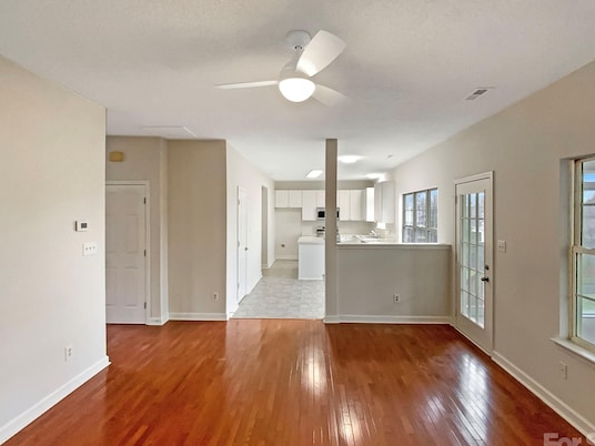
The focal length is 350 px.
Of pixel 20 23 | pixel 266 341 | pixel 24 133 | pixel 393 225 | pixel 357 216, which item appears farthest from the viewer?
pixel 357 216

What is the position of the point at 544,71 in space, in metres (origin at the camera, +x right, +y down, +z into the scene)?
(1.77, -1.08, 2.51)

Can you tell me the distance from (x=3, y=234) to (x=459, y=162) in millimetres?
4616

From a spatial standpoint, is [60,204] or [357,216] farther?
[357,216]

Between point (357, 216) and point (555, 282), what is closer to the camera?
point (555, 282)

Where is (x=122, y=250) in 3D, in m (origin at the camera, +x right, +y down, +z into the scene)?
(-2.36, 0.37, 4.77)

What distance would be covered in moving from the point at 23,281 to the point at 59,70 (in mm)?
1547

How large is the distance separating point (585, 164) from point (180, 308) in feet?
15.7

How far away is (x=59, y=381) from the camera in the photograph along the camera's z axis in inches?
112

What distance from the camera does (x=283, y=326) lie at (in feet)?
15.4

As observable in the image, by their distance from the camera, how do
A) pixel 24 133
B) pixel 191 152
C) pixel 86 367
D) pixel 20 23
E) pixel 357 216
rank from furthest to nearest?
pixel 357 216 > pixel 191 152 > pixel 86 367 > pixel 24 133 > pixel 20 23

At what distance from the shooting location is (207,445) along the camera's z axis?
2218 millimetres

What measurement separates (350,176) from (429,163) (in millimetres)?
3805

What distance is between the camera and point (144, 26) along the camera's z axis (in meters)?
1.99

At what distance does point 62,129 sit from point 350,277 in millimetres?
3600

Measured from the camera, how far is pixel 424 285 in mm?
4797

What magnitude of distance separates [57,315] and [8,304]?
503 millimetres

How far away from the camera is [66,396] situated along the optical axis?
287 cm

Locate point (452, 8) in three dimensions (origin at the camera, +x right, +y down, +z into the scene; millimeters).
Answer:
(789, -1091, 1797)

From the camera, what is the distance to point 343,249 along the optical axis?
4806 mm

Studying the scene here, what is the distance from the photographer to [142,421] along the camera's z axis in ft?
8.22

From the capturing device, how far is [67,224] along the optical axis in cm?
298

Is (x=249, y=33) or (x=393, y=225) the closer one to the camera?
(x=249, y=33)
